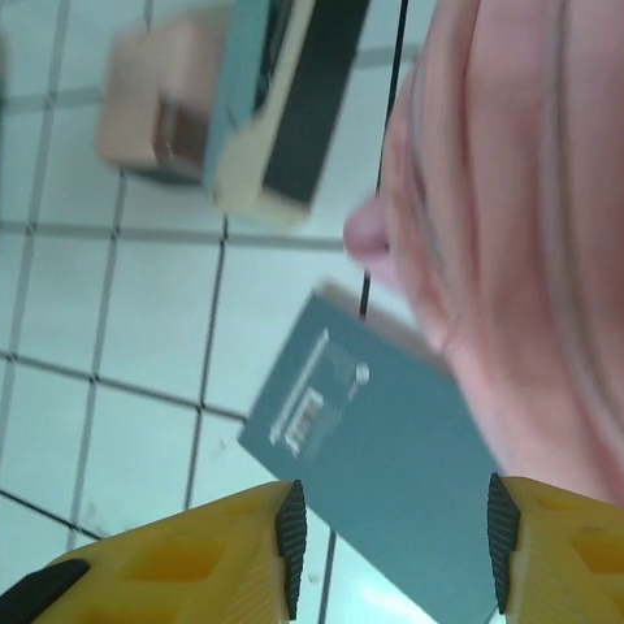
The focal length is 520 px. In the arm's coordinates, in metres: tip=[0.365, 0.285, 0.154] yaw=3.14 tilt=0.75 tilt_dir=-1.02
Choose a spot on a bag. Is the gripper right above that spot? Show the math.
Bag: at (583, 221)
Going straight down, the gripper lands at: (507, 457)
Error right in the picture ≈ 0.029 m
Error up in the picture ≈ 0.072 m
Picture right, in the arm's axes = (cos(yaw), sin(yaw)) = (cos(3.14), sin(3.14)) = (-1.000, 0.002)
Picture up, in the arm's axes = (-sin(yaw), cos(yaw)) = (-0.002, -1.000)
Move = error right × picture right + error up × picture up = 0.029 × (-1.000, 0.002) + 0.072 × (-0.002, -1.000) = (-0.029, -0.072) m
New position = tip + move = (0.365, 0.285) + (-0.029, -0.072) = (0.336, 0.213) m
Length of the move = √((-0.029)² + (-0.072)²) = 0.078 m
Lined up (within 0.02 m)? 0.078 ≥ 0.02, so no
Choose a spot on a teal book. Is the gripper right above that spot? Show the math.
Teal book: at (356, 419)
Going straight down, the gripper lands at: (507, 457)
Error right in the picture ≈ -0.081 m
Error up in the picture ≈ 0.011 m
Picture right, in the arm's axes = (cos(yaw), sin(yaw)) = (cos(3.14), sin(3.14)) = (-1.000, 0.002)
Picture up, in the arm's axes = (-sin(yaw), cos(yaw)) = (-0.002, -1.000)
Move = error right × picture right + error up × picture up = -0.081 × (-1.000, 0.002) + 0.011 × (-0.002, -1.000) = (0.081, -0.011) m
New position = tip + move = (0.365, 0.285) + (0.081, -0.011) = (0.446, 0.274) m
Length of the move = √(0.081² + (-0.011)²) = 0.082 m
Lined up (within 0.02 m)? 0.082 ≥ 0.02, so no
